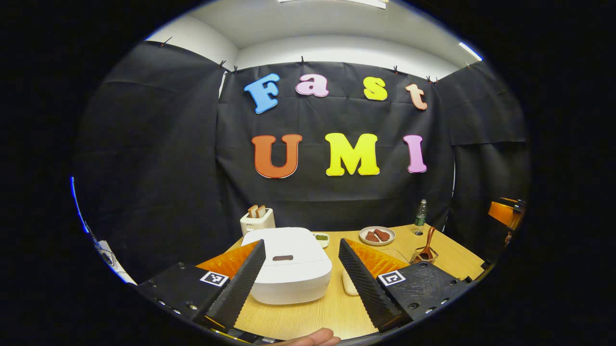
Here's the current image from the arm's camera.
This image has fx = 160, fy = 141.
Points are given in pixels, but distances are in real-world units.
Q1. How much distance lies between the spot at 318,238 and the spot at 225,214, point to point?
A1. My estimate is 62.5 centimetres.

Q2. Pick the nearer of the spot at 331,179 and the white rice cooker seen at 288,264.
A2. The white rice cooker seen at 288,264 is nearer.

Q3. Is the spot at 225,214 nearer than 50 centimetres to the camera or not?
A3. no

